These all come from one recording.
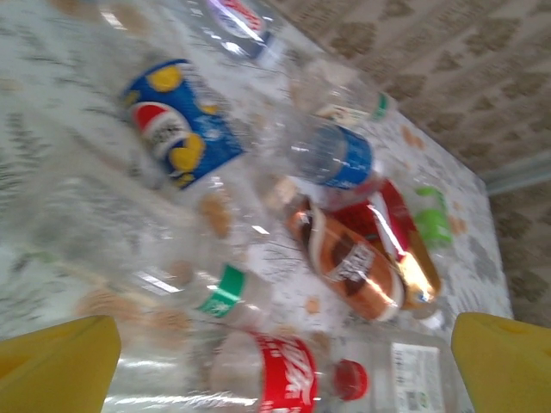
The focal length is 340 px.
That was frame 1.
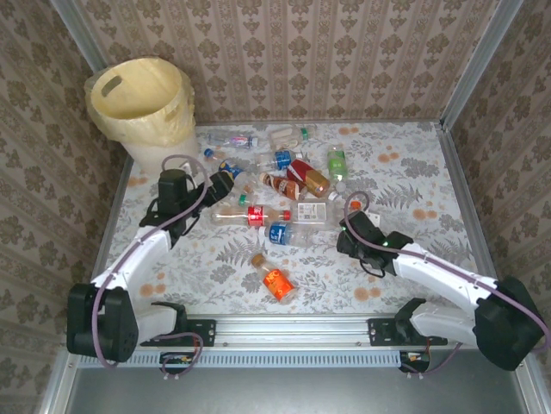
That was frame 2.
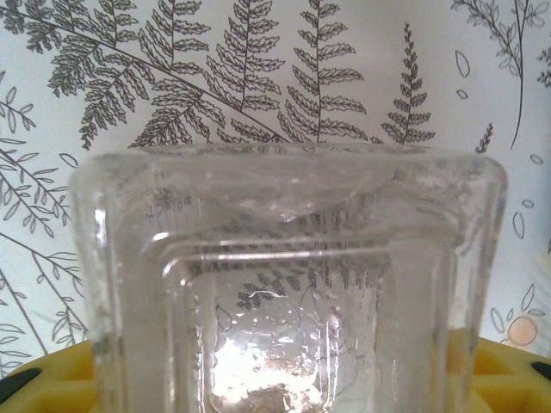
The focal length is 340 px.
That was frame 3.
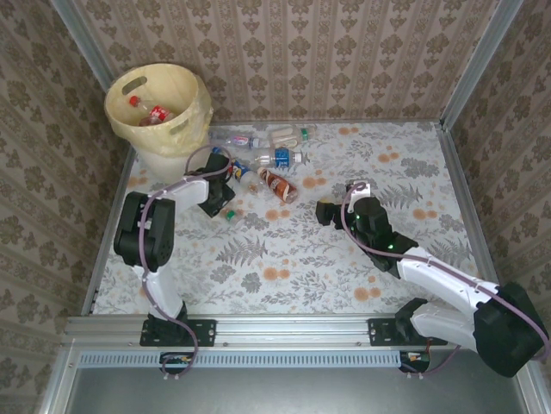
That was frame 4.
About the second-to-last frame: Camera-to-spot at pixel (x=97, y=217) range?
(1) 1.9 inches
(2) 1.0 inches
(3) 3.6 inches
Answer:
(3)
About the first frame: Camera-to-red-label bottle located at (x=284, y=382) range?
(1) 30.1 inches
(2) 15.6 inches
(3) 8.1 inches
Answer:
(3)
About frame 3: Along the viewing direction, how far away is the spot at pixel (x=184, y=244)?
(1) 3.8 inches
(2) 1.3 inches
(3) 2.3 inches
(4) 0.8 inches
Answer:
(1)
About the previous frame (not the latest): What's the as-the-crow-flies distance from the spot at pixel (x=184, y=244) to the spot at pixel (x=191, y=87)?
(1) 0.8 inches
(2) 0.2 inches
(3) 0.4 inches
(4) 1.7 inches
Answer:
(4)
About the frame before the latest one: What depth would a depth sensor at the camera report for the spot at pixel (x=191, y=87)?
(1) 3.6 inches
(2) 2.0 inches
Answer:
(1)
